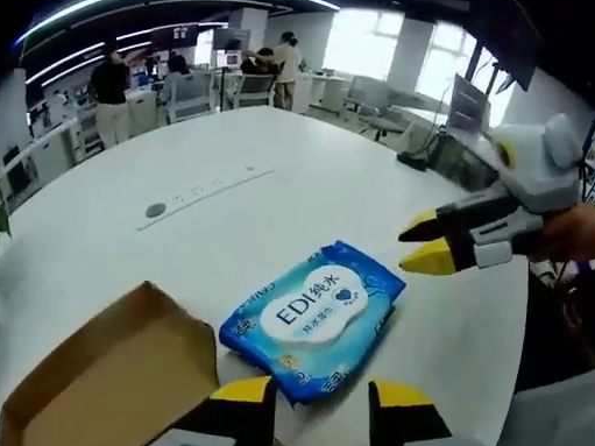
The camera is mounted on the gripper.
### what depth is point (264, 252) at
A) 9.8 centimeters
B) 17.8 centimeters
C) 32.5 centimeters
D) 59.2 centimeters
C

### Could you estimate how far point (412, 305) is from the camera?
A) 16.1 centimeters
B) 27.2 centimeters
B

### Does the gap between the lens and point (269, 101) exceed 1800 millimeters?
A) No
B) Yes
B

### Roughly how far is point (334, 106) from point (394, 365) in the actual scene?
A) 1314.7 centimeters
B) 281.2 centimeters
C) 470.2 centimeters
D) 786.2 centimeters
C

